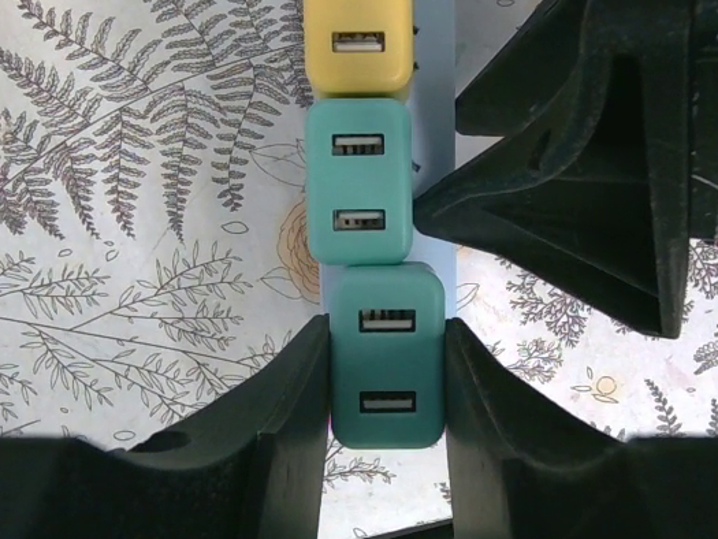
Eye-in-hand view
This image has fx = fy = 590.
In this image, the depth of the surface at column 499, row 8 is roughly 8.0 in.
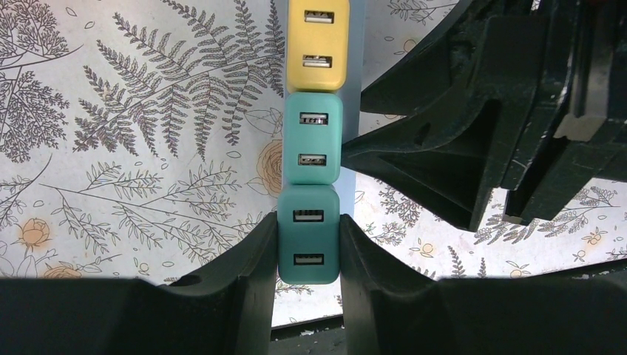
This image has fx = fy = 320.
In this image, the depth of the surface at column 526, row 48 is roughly 2.6 in.
